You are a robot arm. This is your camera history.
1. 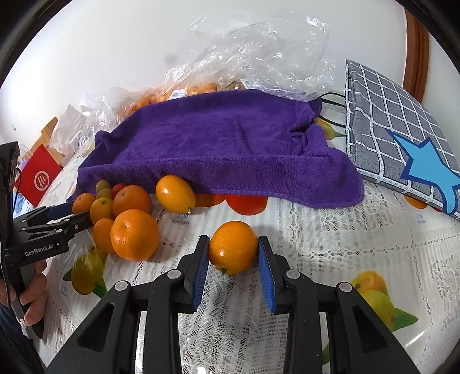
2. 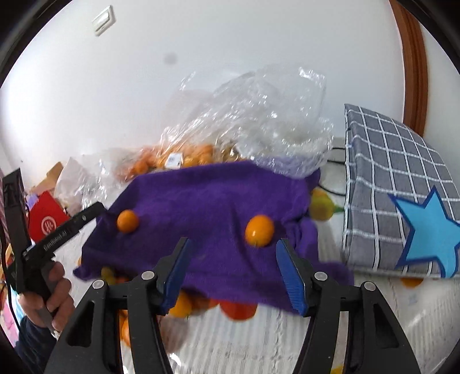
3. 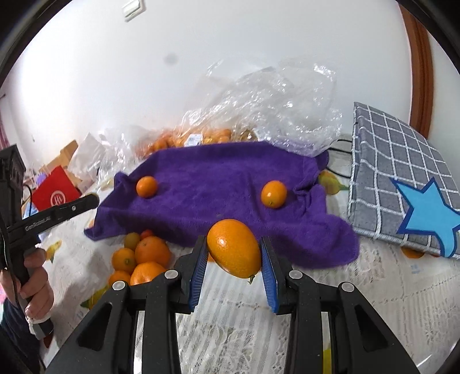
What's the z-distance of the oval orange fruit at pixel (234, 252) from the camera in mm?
101 mm
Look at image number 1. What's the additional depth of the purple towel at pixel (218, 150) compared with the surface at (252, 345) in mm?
131 mm
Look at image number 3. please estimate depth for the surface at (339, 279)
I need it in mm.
131 mm
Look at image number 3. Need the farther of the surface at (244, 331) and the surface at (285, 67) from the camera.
The surface at (285, 67)
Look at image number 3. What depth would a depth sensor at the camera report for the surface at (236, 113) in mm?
405 mm
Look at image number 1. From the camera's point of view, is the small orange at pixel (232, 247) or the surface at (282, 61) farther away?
The surface at (282, 61)
